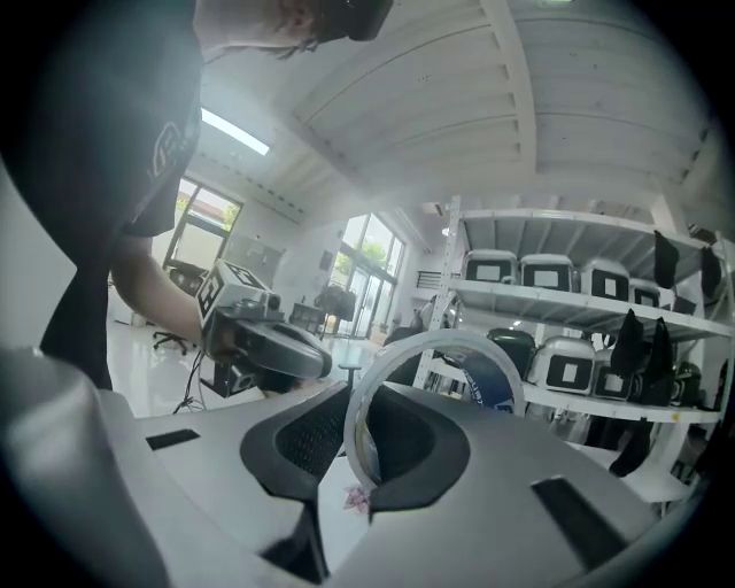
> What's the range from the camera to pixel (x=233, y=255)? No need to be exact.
roughly 8 feet
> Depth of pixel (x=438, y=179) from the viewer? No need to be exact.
roughly 5 feet
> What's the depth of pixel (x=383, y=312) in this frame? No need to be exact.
roughly 20 feet
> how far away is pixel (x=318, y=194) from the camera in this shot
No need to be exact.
roughly 8 feet
